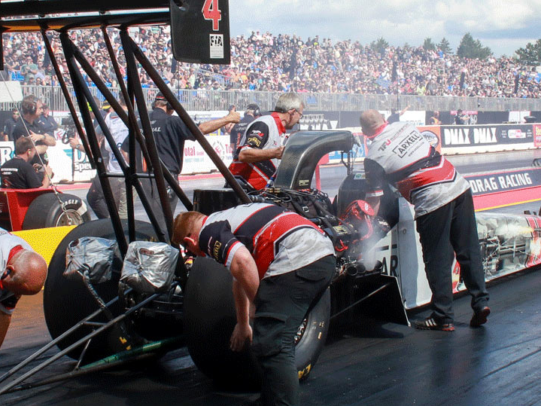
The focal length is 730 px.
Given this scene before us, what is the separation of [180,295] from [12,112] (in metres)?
15.5

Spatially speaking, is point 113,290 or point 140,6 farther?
point 113,290

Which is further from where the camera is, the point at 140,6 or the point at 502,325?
the point at 502,325

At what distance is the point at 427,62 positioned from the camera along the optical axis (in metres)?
44.1

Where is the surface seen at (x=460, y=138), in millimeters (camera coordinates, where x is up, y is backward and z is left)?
(2552, -28534, -7465)

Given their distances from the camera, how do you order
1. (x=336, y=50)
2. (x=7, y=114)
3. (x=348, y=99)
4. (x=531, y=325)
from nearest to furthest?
(x=531, y=325), (x=7, y=114), (x=348, y=99), (x=336, y=50)

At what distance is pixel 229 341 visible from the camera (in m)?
4.05

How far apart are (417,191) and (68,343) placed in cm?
285

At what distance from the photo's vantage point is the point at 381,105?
31.1m

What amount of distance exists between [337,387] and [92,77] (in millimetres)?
2400

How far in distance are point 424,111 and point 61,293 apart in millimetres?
29850

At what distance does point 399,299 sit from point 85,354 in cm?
225

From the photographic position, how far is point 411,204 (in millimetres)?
5892

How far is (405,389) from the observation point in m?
4.47

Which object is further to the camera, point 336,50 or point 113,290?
point 336,50

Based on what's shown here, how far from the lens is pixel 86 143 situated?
4626mm

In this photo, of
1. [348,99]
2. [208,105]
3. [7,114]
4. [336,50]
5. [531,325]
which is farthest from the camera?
[336,50]

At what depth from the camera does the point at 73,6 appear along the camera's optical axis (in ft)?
12.3

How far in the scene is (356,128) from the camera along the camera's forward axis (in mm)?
29421

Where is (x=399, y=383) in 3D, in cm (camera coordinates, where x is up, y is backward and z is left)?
(-112, -457, -80)

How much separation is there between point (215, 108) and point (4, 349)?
1999cm

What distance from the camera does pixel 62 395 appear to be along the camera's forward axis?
4.46 meters

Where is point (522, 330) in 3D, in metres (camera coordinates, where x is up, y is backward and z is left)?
(-0.99, -5.70, -1.96)
